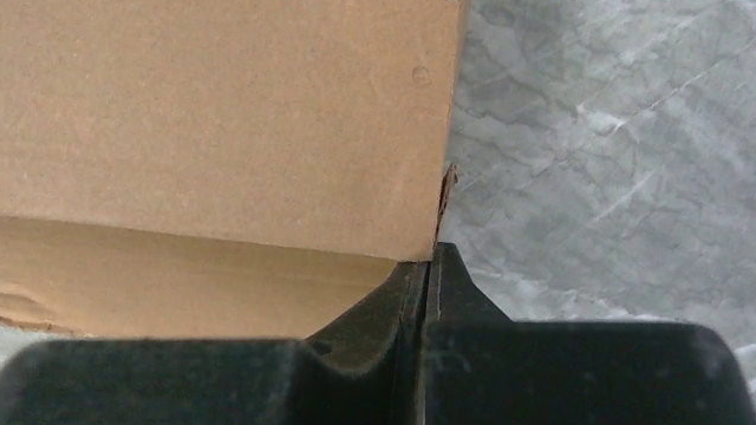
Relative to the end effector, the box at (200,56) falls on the left.
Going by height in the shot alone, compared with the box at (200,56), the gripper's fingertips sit lower.
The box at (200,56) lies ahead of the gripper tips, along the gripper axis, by 13 millimeters.
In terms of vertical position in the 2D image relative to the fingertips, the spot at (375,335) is further down.
